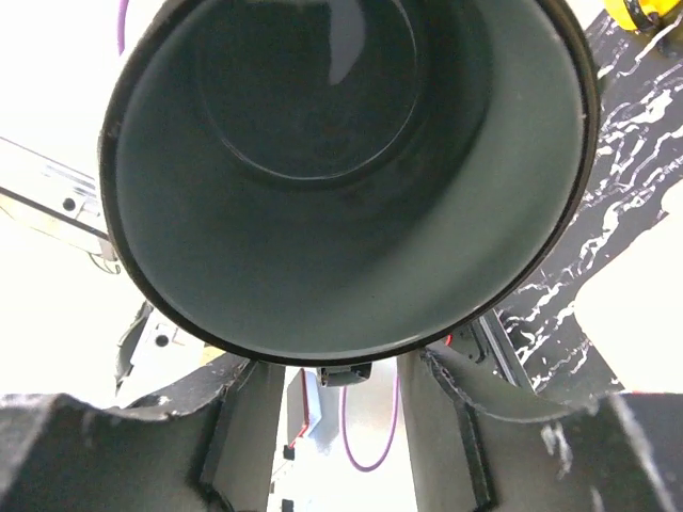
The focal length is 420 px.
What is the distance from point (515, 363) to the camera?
0.490 meters

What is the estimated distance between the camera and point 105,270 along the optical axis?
975mm

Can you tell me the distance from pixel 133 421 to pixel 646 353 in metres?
0.445

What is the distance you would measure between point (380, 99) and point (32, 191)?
0.838 m

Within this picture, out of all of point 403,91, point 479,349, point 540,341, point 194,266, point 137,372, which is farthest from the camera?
point 137,372

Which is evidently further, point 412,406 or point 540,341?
point 540,341

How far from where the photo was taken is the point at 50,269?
93.2cm

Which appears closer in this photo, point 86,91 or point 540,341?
point 540,341

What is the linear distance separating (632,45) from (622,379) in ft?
1.432

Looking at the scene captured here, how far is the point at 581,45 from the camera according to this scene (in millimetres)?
66

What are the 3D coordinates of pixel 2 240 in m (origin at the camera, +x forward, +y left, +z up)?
(0.895, 0.743, 0.044)

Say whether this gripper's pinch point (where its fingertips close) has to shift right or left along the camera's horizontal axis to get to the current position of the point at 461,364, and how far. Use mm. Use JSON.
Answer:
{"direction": "right", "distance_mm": 27}

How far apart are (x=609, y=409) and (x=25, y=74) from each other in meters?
0.872

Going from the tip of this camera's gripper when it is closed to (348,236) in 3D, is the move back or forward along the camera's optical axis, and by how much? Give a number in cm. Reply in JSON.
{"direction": "back", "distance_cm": 3.3}

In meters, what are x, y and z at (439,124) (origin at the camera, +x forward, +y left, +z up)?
(0.114, -0.026, 0.037)

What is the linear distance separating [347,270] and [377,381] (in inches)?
24.93

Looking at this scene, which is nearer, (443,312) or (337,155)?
(443,312)

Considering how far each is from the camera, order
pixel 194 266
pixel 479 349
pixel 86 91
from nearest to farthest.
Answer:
pixel 194 266 → pixel 479 349 → pixel 86 91

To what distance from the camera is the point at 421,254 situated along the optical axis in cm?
10.8

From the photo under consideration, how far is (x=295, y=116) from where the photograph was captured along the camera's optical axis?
0.383 ft

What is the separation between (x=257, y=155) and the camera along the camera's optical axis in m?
0.119

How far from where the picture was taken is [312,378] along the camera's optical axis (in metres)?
0.880

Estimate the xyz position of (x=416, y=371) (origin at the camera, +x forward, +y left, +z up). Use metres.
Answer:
(0.096, -0.016, -0.026)

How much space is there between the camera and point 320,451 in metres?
0.770

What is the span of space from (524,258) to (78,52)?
781 millimetres

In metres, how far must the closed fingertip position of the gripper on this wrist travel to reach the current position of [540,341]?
0.402

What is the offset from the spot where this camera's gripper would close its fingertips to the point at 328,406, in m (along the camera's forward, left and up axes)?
(0.664, 0.033, -0.266)
